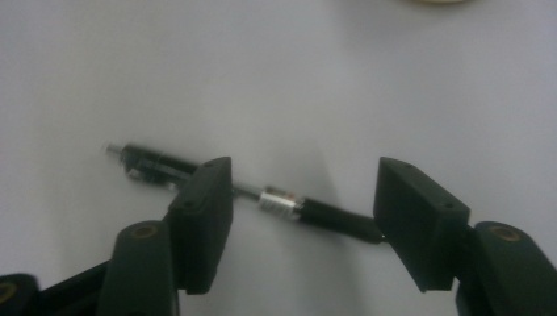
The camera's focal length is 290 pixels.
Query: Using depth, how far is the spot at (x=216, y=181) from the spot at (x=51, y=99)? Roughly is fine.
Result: Roughly 0.12 meters
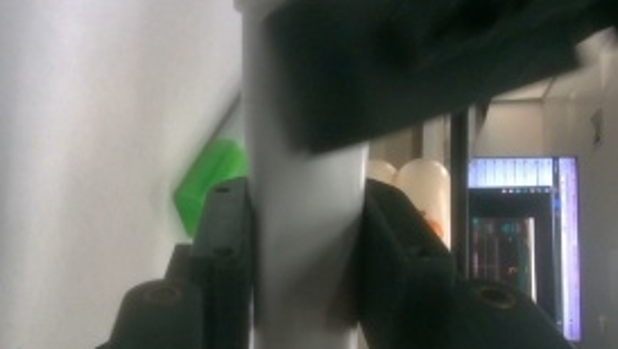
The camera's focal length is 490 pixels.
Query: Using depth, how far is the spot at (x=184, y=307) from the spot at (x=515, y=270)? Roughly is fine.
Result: Roughly 1.98 meters
